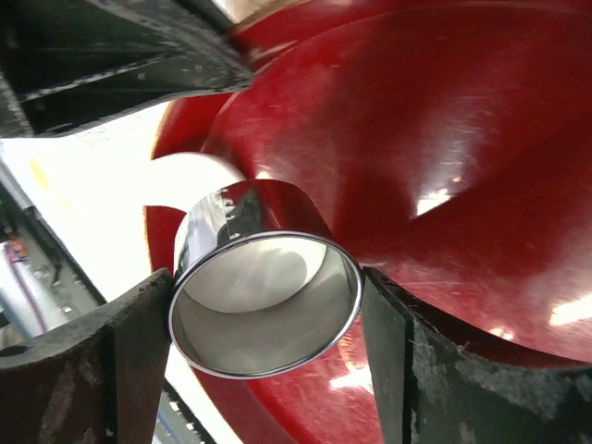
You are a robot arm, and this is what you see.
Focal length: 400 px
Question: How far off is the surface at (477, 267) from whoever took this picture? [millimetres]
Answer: 143 millimetres.

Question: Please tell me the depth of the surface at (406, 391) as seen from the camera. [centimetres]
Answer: 9.7 centimetres.

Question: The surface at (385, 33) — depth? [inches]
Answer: 5.0 inches.

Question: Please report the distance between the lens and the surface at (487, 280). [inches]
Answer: 5.7 inches.

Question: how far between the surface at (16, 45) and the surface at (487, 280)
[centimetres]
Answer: 16.2 centimetres.

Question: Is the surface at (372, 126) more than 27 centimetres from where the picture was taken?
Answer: No.

